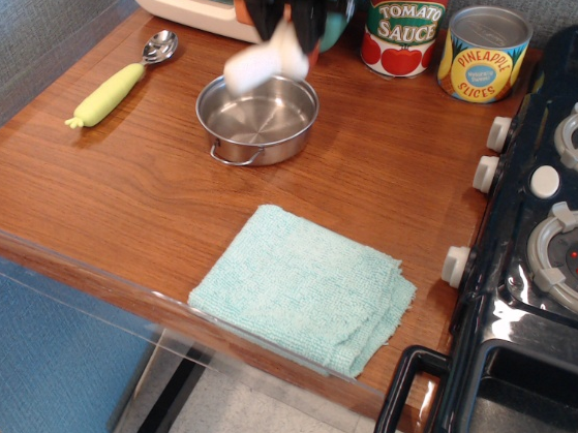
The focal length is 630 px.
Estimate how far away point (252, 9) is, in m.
0.47
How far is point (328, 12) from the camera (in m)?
0.45
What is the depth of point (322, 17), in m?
0.48
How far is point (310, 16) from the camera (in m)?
0.45
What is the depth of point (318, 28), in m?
0.49
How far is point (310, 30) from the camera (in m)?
0.46
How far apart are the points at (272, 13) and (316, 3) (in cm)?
5.2
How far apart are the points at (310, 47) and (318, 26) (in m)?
0.02
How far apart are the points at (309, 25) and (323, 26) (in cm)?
3.2
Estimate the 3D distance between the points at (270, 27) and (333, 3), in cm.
6.7
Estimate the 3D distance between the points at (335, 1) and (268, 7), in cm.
6.4
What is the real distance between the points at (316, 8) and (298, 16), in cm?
1.4
